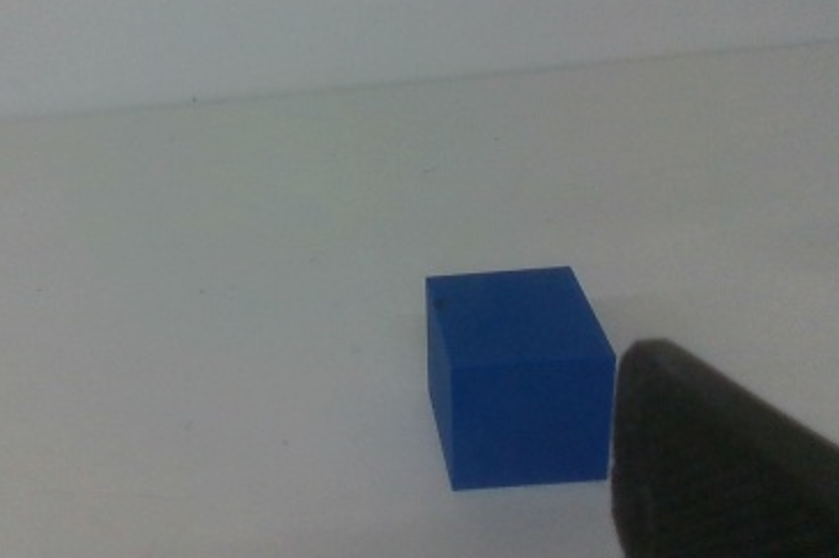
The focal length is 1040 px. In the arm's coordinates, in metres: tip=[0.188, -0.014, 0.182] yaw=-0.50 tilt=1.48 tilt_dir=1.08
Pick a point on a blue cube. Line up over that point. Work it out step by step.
Blue cube: pixel (520, 357)
Spot straight below the gripper: below the image
Offset right in the image ≈ 0.064 m
Offset up in the image ≈ 0.172 m
Image right, in the arm's axes = (cos(yaw), sin(yaw)) = (cos(-0.50), sin(-0.50)) = (0.878, -0.479)
Image up, in the arm's axes = (-sin(yaw), cos(yaw)) = (0.479, 0.878)
Move = offset right * image right + offset up * image up = 0.064 * (0.878, -0.479) + 0.172 * (0.479, 0.878) = (0.139, 0.120) m
Goal = tip + move = (0.188, -0.014) + (0.139, 0.120) = (0.327, 0.106) m
Length of the move = sqrt(0.139^2 + 0.120^2) = 0.184 m
Lined up to begin with (within 0.02 m)? 0.184 >= 0.02, so no
